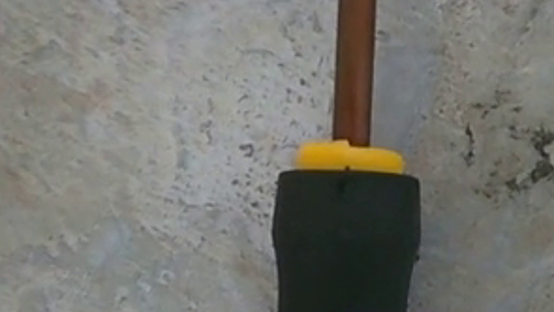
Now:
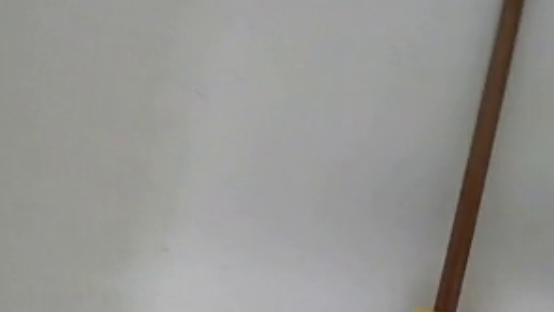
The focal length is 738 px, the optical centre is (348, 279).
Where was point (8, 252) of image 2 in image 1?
out of view
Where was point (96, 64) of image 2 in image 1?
out of view
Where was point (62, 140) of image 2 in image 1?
out of view
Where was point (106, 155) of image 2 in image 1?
out of view
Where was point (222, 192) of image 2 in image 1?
out of view
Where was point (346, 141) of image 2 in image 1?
out of view
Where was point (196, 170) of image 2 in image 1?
out of view
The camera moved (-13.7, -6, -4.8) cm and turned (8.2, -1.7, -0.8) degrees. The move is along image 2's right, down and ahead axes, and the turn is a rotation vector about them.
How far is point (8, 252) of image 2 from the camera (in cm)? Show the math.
Match in image 1: out of view, so can't triangulate
Depth ≈ 18.8 cm
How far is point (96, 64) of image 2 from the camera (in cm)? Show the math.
Match in image 1: out of view, so can't triangulate
Depth ≈ 18.5 cm
